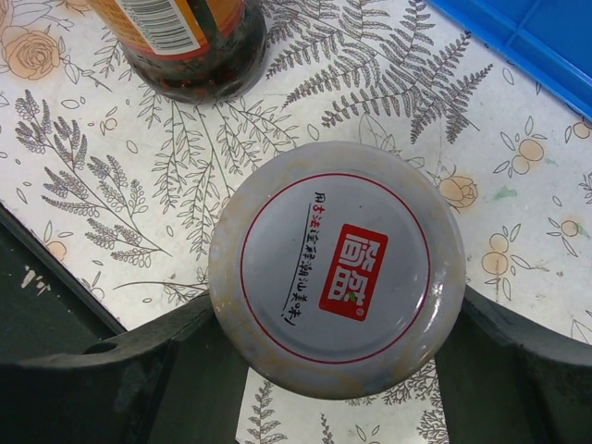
Judging by the image, how wide do you think the white-lidded jar seen at (339, 264) is? (Unit: cm) Roughly is fine. Use a full sentence.
The white-lidded jar seen at (339, 264) is approximately 6cm in width.
Distance of the white-lidded jar seen at (339, 264) from the lens? (Unit: cm) Roughly is fine. Use a full sentence.
The white-lidded jar seen at (339, 264) sits 9cm from the camera.
How far off is the yellow-capped sauce bottle seen at (191, 41) from the white-lidded jar seen at (339, 264)? (Unit: cm) Roughly is fine. Use a full sentence.
The white-lidded jar seen at (339, 264) and the yellow-capped sauce bottle seen at (191, 41) sit about 11cm from each other.
